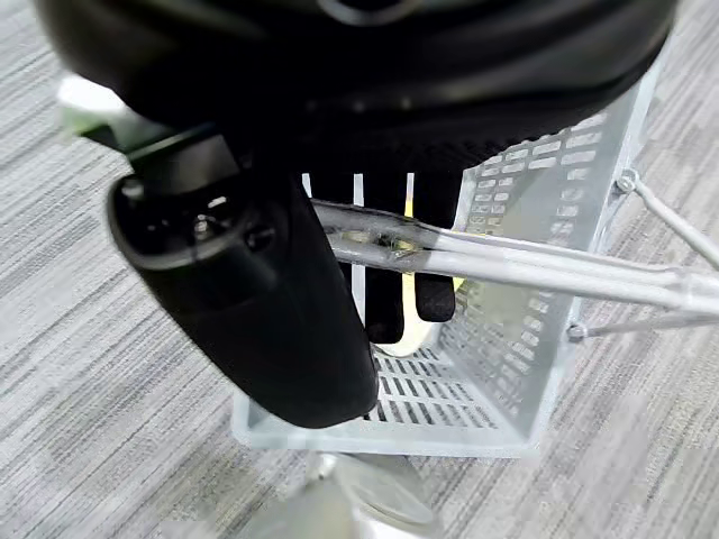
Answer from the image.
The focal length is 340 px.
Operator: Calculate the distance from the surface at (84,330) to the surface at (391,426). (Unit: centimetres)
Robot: Approximately 58.8 centimetres.
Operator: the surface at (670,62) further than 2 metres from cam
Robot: No.
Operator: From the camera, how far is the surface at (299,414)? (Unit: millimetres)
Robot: Approximately 87 millimetres.
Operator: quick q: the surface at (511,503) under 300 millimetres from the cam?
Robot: No.
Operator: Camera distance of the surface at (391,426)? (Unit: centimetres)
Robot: Approximately 27.3 centimetres.
